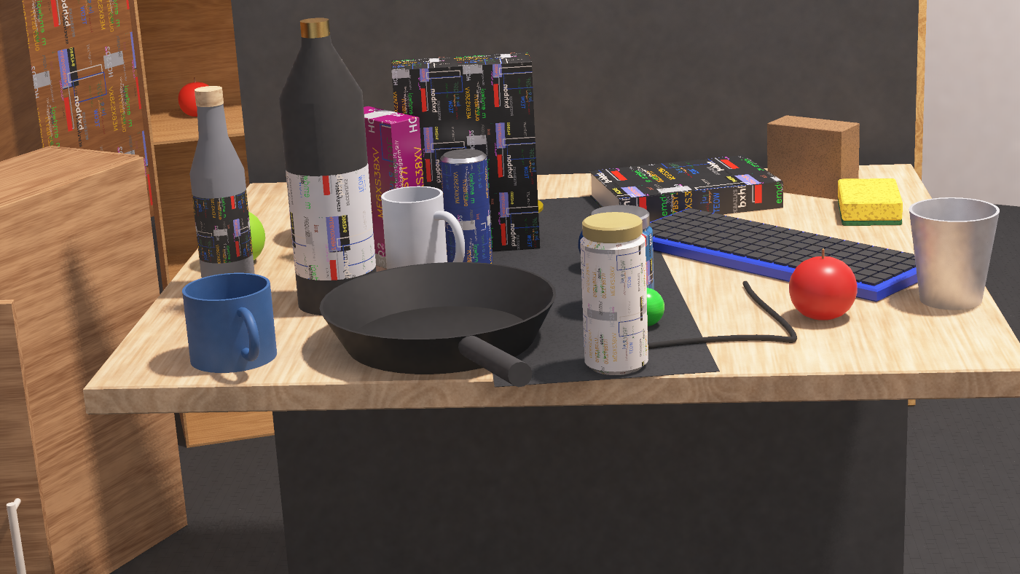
est. distance the bottle at pixel (x=219, y=192) to the spot at pixel (x=689, y=572) (feet): 3
camera-nearest of the box at pixel (x=812, y=154) and the bottle at pixel (x=219, y=192): bottle
farther of the pan at pixel (x=441, y=314) and the spot at pixel (x=69, y=478): spot at pixel (x=69, y=478)
viewer distance to the sponge at pixel (x=869, y=202) (feet): 7
depth reading for the spot at pixel (x=428, y=309) (feet): 6
the spot at pixel (x=835, y=195) vs the spot at pixel (x=689, y=572) nearer camera: spot at pixel (x=835, y=195)
